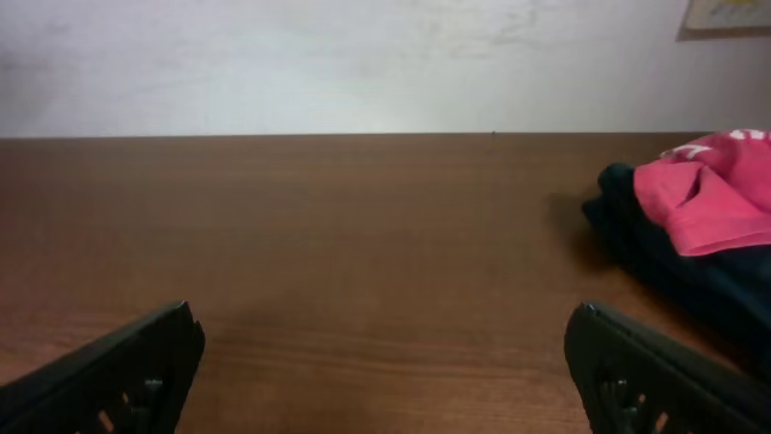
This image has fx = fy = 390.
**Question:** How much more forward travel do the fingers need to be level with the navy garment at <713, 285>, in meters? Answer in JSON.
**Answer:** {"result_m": 0.155}

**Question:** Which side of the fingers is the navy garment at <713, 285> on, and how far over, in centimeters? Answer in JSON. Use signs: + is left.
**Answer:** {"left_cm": -23.0}

